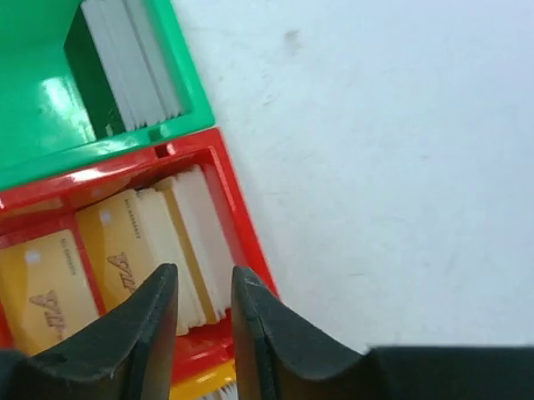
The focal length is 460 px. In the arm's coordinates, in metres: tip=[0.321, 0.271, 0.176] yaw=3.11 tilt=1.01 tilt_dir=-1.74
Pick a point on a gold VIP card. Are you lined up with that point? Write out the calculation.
Gold VIP card: at (37, 275)
Spot straight below the gripper: (154, 277)
Error right in the image ≈ -0.075 m
Error up in the image ≈ 0.001 m
Image right, in the arm's axes = (cos(yaw), sin(yaw)) = (cos(3.11), sin(3.11)) = (-1.000, 0.032)
Image up, in the arm's axes = (-sin(yaw), cos(yaw)) = (-0.032, -1.000)
Move = error right × image right + error up × image up = -0.075 × (-1.000, 0.032) + 0.001 × (-0.032, -1.000) = (0.075, -0.003) m
Target = tip + move = (0.321, 0.271) + (0.075, -0.003) = (0.396, 0.268) m
Length of the move = √(0.075² + (-0.003)²) = 0.075 m
Lined up (within 0.02 m)? 0.075 ≥ 0.02, so no
